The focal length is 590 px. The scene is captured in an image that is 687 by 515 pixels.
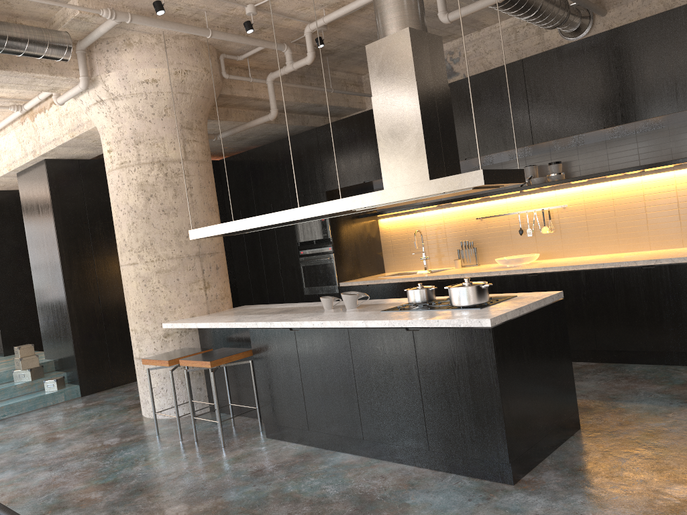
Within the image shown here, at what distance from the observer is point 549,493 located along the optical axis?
3.18m

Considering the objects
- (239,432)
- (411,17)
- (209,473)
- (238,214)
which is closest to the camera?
(411,17)

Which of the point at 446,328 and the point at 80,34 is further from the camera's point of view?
the point at 80,34

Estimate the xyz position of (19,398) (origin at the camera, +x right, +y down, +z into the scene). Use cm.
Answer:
(-389, 170, 715)

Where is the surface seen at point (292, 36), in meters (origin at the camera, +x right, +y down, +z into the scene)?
(-0.56, -2.43, 6.54)

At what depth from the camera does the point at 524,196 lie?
7.06 meters

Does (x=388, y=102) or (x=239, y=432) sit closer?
(x=388, y=102)

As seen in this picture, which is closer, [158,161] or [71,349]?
[158,161]

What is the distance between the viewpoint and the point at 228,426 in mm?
5274

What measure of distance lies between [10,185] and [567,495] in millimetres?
8837

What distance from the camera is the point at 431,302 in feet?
14.2

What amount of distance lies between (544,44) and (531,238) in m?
2.20

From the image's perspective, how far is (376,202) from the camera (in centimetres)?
403

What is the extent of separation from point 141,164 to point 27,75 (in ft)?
3.96

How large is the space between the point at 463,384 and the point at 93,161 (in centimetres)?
627

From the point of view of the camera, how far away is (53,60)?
193 inches

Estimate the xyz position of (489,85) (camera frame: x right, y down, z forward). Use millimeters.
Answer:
(1497, -1765, 6103)

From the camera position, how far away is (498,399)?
3320 millimetres

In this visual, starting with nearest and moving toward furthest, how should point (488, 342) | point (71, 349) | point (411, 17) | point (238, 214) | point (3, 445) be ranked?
1. point (488, 342)
2. point (411, 17)
3. point (3, 445)
4. point (71, 349)
5. point (238, 214)

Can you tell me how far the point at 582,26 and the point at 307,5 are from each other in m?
2.92

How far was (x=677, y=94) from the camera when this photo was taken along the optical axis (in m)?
4.97

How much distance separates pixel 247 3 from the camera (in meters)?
5.52

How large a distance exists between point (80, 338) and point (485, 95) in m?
5.68
